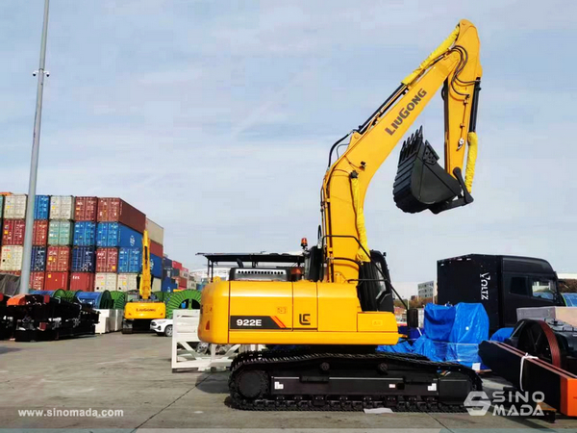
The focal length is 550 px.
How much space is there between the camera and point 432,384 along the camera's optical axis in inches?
323

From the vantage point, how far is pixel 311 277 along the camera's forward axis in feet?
30.7

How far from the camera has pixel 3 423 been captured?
716cm

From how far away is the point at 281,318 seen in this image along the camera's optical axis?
26.3ft

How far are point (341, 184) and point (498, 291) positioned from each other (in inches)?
381

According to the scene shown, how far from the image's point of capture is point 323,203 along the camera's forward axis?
31.0 ft

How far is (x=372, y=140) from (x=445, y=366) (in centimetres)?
390

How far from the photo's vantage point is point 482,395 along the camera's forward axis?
29.0ft

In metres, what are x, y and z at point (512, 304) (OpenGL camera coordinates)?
(6.69, -2.63, -16.41)

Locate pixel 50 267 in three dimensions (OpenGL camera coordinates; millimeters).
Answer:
(-18390, -3901, -42375)

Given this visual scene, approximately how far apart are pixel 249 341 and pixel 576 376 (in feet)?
14.2

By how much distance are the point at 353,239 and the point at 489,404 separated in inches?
133

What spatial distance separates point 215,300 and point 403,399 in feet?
10.4

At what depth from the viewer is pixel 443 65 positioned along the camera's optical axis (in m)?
9.99

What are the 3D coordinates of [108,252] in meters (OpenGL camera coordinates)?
(-14.40, -2.88, -43.81)

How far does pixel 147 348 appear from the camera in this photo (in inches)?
757

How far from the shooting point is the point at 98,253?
4378cm

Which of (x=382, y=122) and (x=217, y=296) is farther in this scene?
(x=382, y=122)

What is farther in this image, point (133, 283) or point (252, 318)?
point (133, 283)

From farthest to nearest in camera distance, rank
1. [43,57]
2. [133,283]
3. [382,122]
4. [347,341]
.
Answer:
[133,283] > [43,57] > [382,122] > [347,341]

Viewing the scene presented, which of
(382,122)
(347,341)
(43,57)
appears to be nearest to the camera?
(347,341)

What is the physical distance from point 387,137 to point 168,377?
6.86 meters
